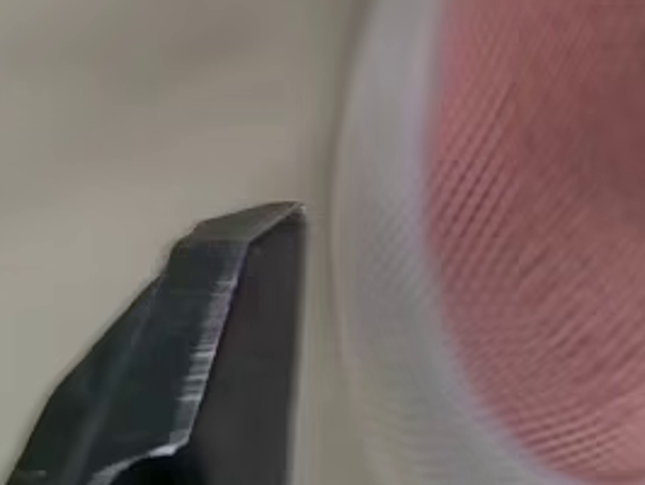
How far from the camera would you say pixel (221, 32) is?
approximately 10.9 centimetres
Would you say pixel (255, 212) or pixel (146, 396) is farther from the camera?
pixel (255, 212)
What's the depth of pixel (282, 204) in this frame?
approximately 10.5 centimetres
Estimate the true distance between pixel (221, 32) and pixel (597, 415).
approximately 6.3 centimetres
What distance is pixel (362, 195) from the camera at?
approximately 11.1 centimetres
